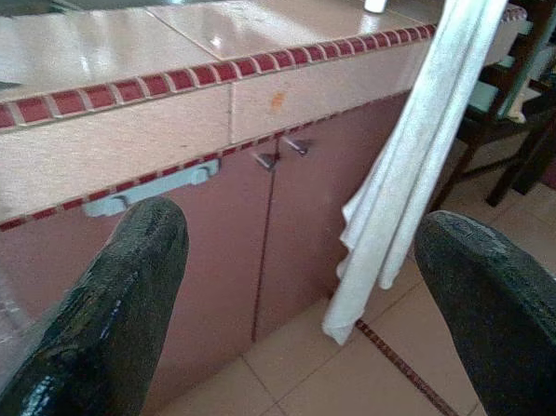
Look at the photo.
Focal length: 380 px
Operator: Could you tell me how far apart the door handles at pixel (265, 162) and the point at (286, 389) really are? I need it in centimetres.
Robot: 58.8 cm
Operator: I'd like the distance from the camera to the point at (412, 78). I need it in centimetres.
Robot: 49.9 cm
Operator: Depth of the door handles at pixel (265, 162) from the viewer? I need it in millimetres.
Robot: 493 mm
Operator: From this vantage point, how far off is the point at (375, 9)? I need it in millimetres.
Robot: 485 mm
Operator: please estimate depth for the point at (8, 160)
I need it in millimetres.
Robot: 241 mm
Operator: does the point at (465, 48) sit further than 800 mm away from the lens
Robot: no
